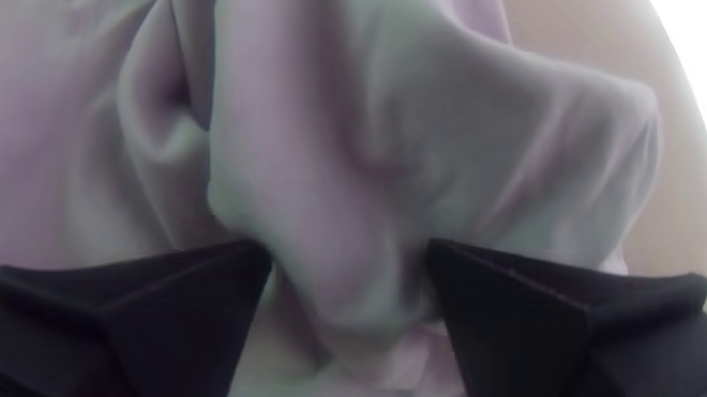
How much farther from the camera is the spot at pixel column 64, row 20 than the spot at pixel column 461, row 55 in cm? roughly 3.0 cm
Depth of the spot at pixel column 664, row 191 minus depth of the spot at pixel column 432, row 187 in cm? roughly 9.3 cm
Please report the distance between the lens and the spot at pixel column 134, row 231. Report lengths in cm. roughly 12.0 cm
Say the depth of the spot at pixel column 375, row 377. Report lengths in cm. roughly 11.9 cm
